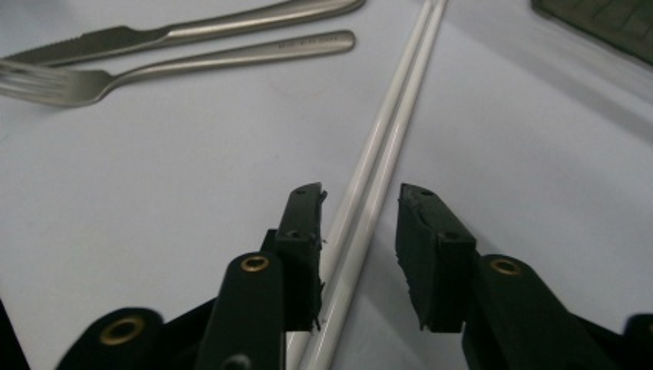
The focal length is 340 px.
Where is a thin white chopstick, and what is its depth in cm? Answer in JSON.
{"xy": [351, 265], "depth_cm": 12.6}
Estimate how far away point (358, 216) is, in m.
0.132
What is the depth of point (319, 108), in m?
0.155
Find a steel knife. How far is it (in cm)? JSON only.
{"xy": [114, 42], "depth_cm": 18.8}
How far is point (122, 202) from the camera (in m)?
0.150
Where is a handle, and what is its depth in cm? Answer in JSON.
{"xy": [331, 42], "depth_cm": 16.6}
